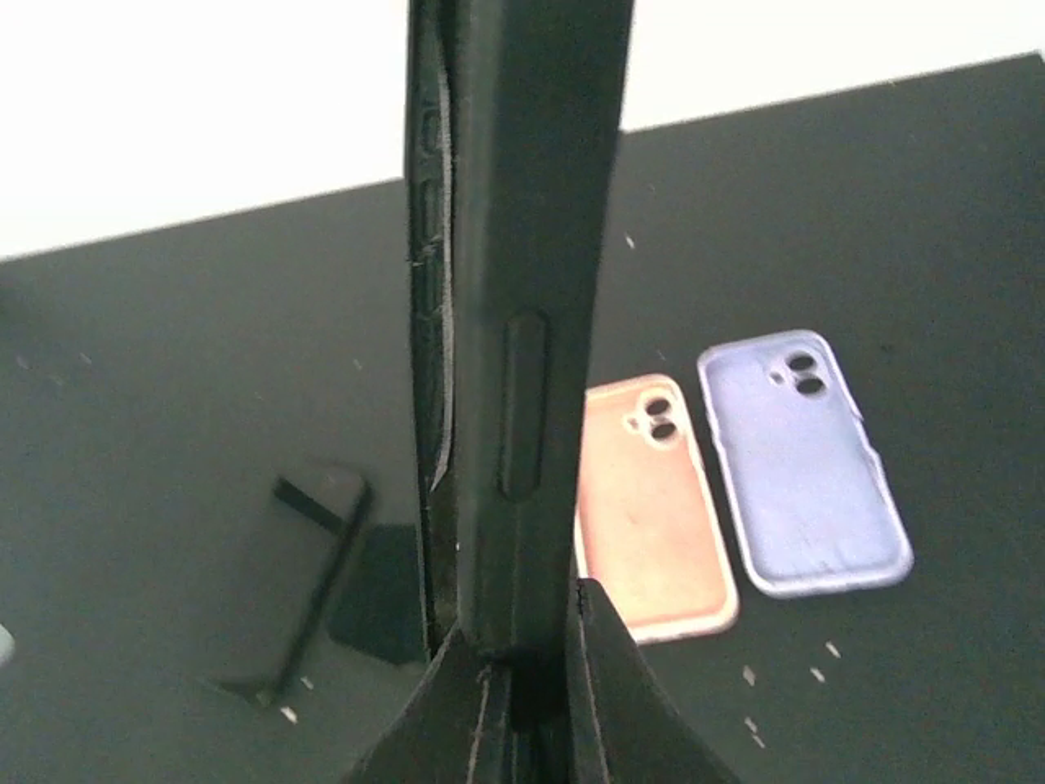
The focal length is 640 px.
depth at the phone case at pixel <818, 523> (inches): 13
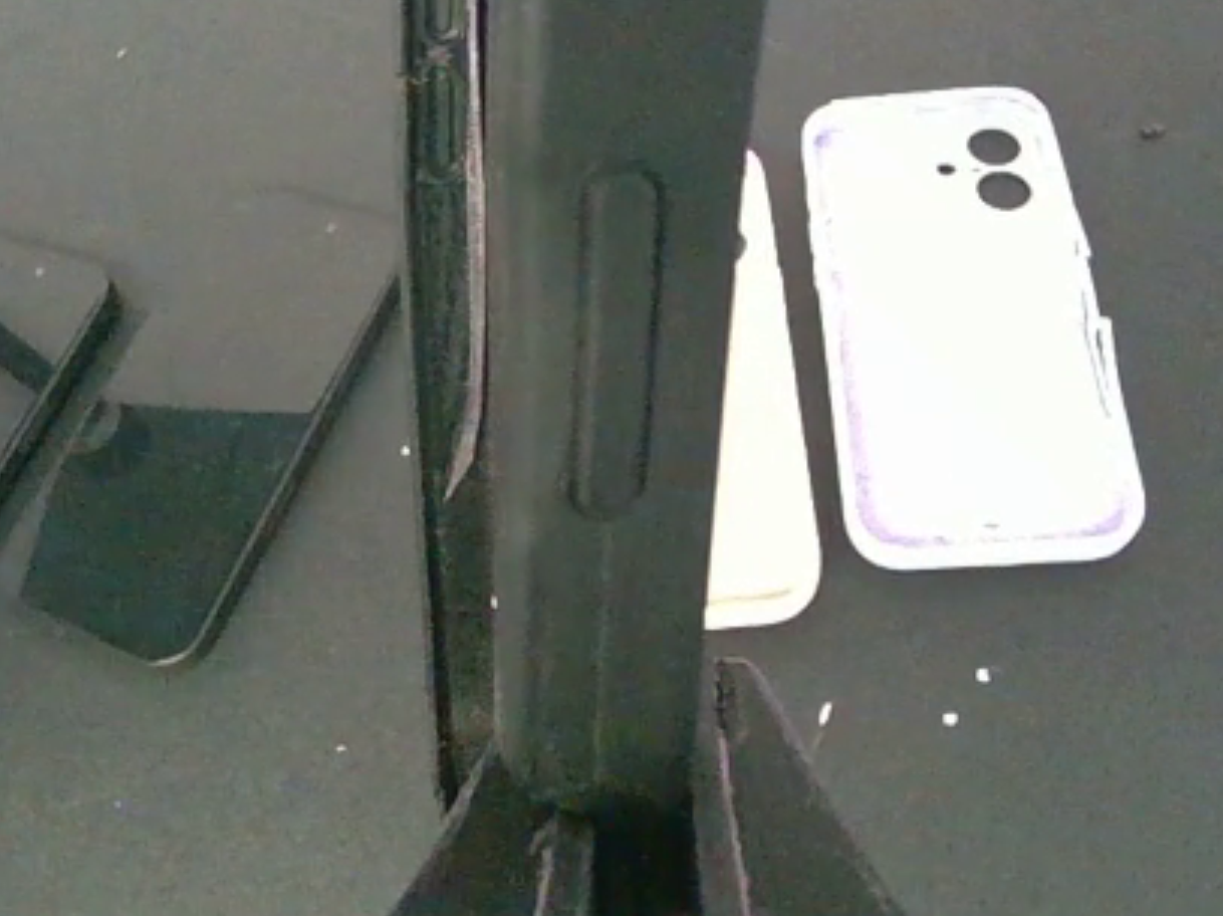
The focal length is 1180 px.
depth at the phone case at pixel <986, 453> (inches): 13
